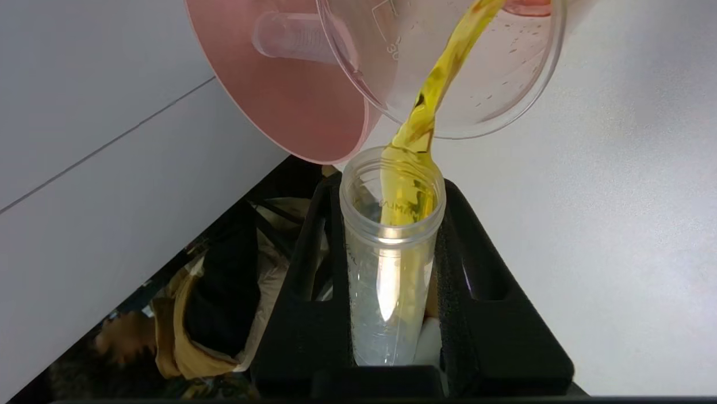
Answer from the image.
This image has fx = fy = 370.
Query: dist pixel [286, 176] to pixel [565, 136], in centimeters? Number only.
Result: 94.0
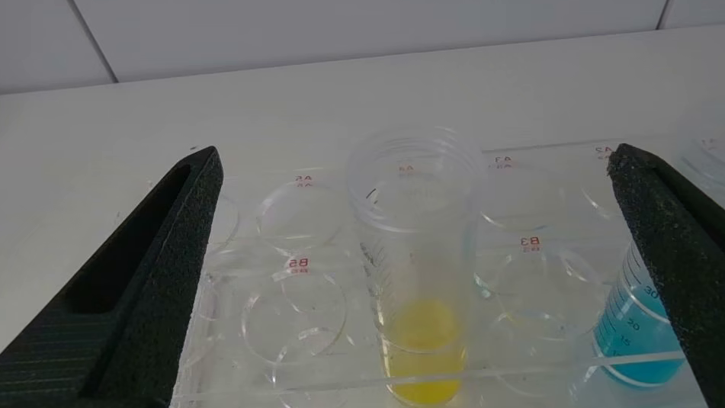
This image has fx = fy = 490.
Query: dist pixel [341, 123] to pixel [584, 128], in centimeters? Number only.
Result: 14.8
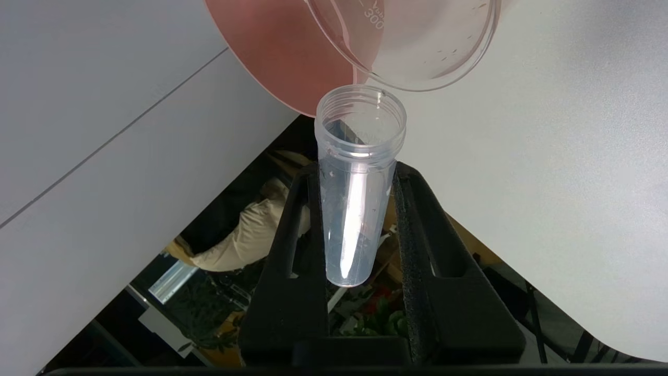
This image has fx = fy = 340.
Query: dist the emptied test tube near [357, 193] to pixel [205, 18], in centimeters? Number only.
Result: 35.1
